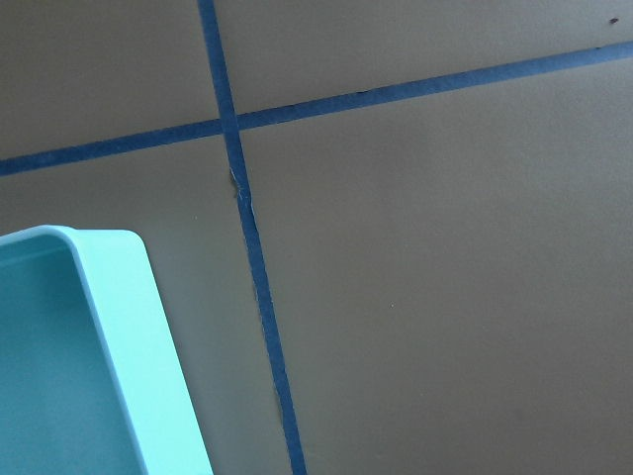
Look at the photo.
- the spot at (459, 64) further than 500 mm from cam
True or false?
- false
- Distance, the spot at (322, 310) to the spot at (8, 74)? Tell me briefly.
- A string stretched from the spot at (322, 310) to the spot at (8, 74) would measure 256 mm.
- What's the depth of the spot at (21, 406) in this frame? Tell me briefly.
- Measured from the camera, the spot at (21, 406) is 306 mm away.
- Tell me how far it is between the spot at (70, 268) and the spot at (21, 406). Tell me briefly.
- Between the spot at (70, 268) and the spot at (21, 406), the distance is 101 mm.
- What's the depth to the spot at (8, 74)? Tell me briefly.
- From where the picture was taken, the spot at (8, 74) is about 293 mm away.
